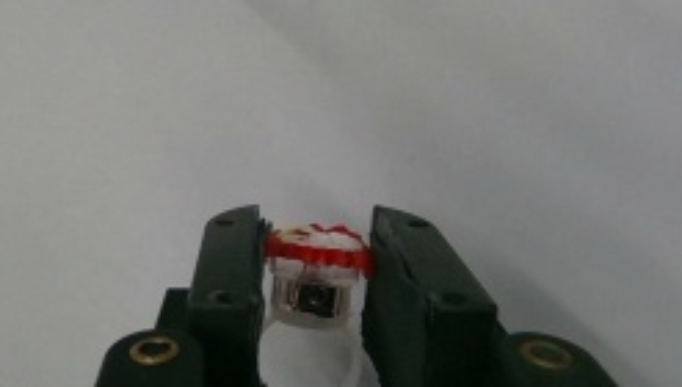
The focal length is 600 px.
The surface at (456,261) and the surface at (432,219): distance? 5.5 cm
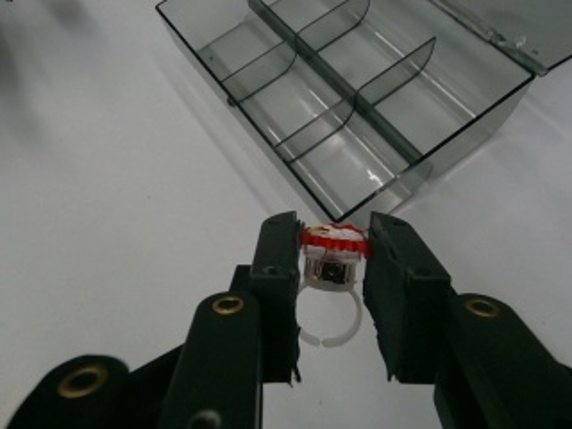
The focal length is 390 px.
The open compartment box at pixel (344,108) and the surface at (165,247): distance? 13.5 cm
